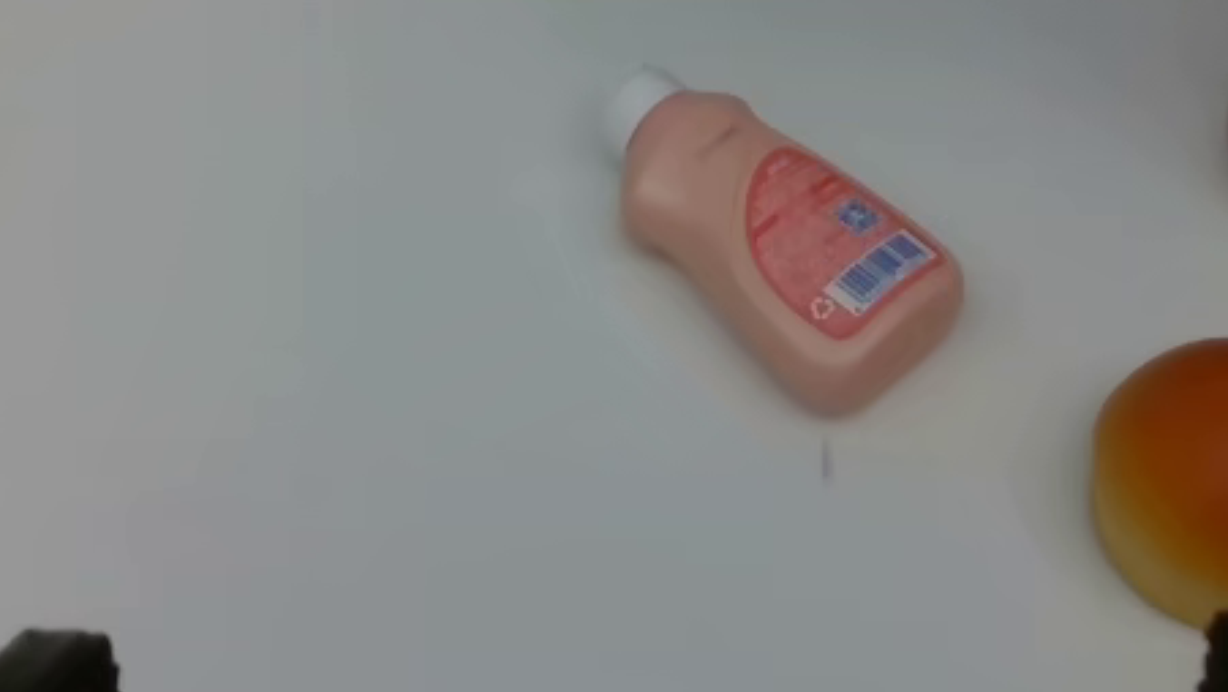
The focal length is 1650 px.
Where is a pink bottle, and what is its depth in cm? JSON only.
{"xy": [788, 235], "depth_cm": 41.8}
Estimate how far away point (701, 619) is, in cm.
39.0
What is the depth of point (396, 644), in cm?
38.7
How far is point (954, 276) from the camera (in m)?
0.414
